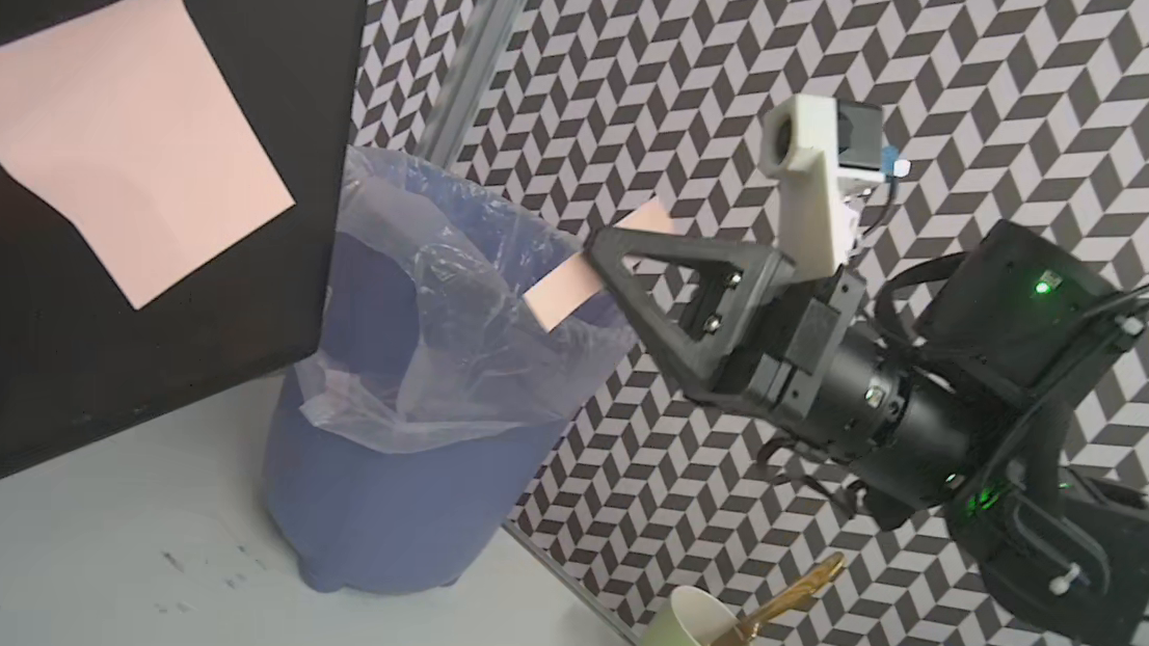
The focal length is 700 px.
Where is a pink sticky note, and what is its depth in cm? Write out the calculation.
Location: (107, 112)
Endpoints: (34, 193), (229, 90)
Size in pixels = sqrt((229 - 34)^2 + (193 - 90)^2) = 221 px
Real size ≈ 6.9 cm
Distance from the camera = focal length * real size / size in pixels = 700 * 6.9 / 221 = 21.9 cm
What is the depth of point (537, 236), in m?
0.618
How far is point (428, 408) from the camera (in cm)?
44.0
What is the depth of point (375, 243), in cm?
39.0
